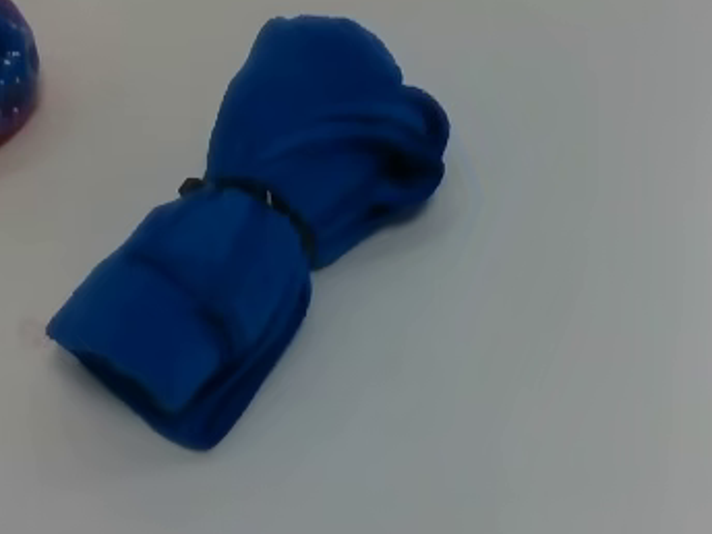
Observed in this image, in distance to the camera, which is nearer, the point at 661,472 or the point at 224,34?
the point at 661,472

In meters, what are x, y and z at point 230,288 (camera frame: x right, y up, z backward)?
(-0.038, -0.007, -0.379)

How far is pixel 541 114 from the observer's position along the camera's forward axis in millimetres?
465

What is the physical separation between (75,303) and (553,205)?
6.55 inches

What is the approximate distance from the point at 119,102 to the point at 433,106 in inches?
5.61

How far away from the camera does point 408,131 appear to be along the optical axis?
42.0 centimetres

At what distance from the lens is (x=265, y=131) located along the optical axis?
1.339 ft

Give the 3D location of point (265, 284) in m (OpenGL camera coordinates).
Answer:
(-0.028, -0.005, -0.386)

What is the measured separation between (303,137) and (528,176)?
9.0 centimetres

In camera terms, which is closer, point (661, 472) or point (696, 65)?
point (661, 472)

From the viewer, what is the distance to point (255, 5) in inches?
20.61

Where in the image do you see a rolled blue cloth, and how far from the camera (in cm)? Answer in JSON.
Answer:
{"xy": [257, 307], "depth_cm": 38.4}

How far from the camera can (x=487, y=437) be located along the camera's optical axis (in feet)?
1.289

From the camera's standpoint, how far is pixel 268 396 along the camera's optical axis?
16.34 inches

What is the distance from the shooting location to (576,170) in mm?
448

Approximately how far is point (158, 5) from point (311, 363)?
0.193 meters

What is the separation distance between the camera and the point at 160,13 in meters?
0.530
